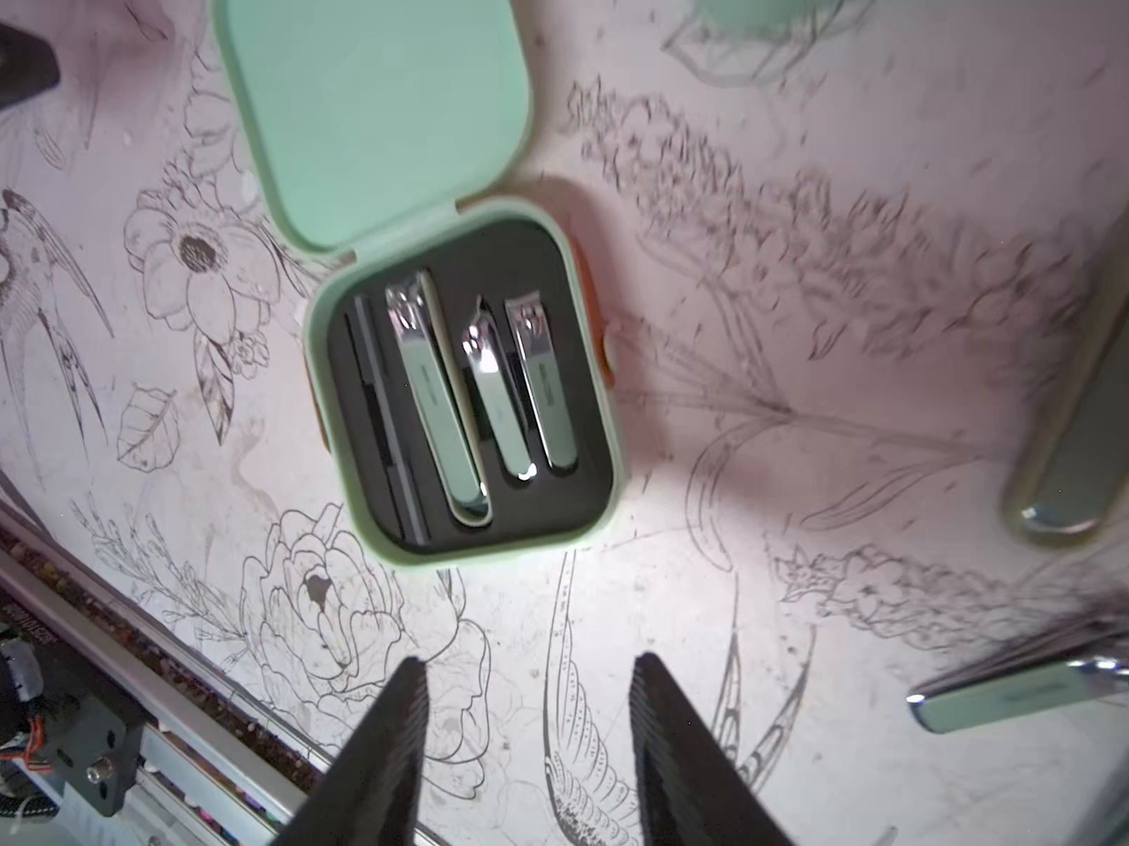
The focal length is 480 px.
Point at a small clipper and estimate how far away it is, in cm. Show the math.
Pixel: (528, 321)
Endpoints: (522, 297), (567, 468)
Apparent span = sqrt((567 - 522)^2 + (468 - 297)^2) = 177 px
Real span ≈ 5.5 cm
Distance = focal length * real span / apparent span = 480 * 5.5 / 177 = 14.9 cm
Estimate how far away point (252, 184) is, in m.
0.206
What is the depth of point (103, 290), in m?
0.243
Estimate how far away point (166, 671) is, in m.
0.267
